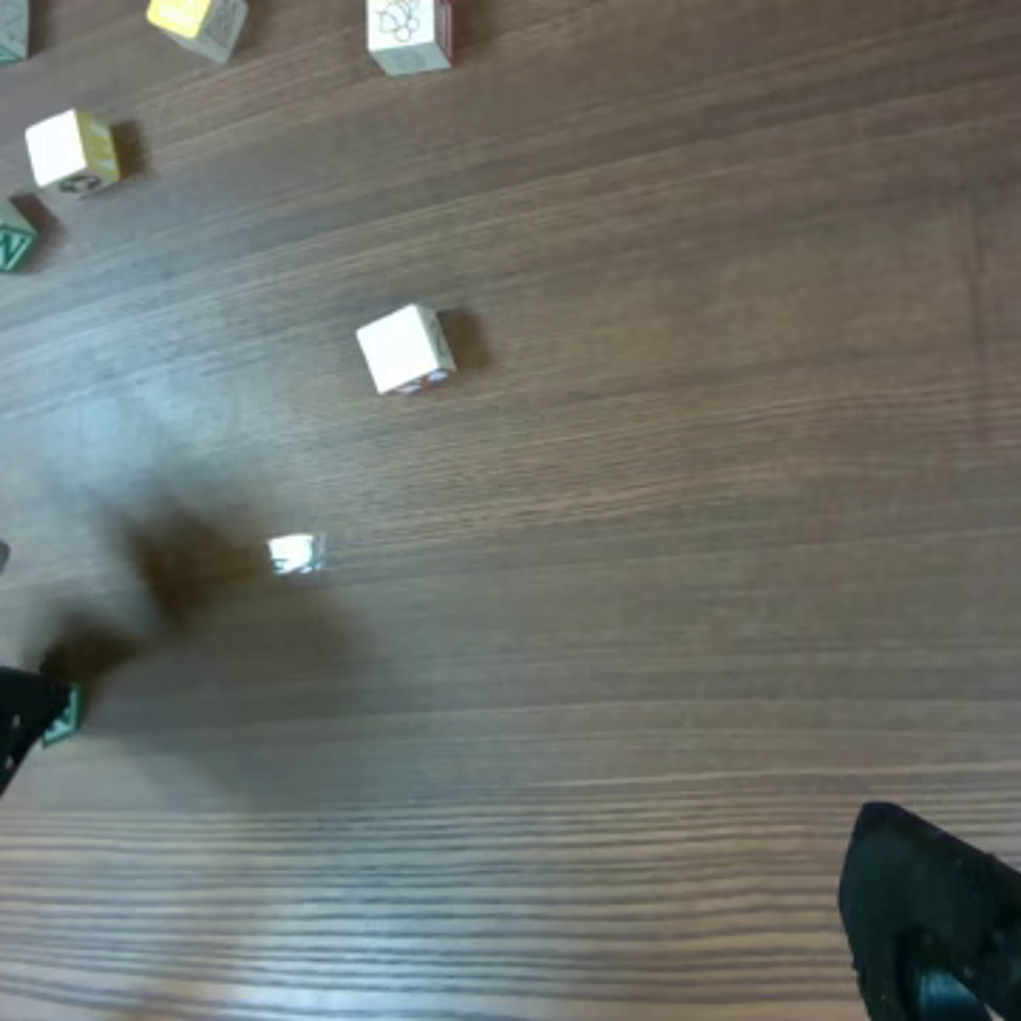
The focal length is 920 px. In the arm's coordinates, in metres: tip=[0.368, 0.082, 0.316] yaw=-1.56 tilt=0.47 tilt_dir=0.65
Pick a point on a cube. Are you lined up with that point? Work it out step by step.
Cube: at (404, 341)
Going straight down, the gripper lands at: (618, 549)
Offset right in the picture ≈ -0.092 m
Offset up in the picture ≈ 0.091 m
Picture right, in the arm's axes = (cos(yaw), sin(yaw)) = (cos(-1.56), sin(-1.56)) = (0.011, -1.000)
Picture up, in the arm's axes = (-sin(yaw), cos(yaw)) = (1.000, 0.011)
Move = offset right × picture right + offset up × picture up = -0.092 × (0.011, -1.000) + 0.091 × (1.000, 0.011) = (0.090, 0.093) m
Target = tip + move = (0.368, 0.082) + (0.090, 0.093) = (0.458, 0.175) m
Length of the move = √(0.090² + 0.093²) = 0.129 m
Lined up (within 0.02 m)? 0.129 ≥ 0.02, so no
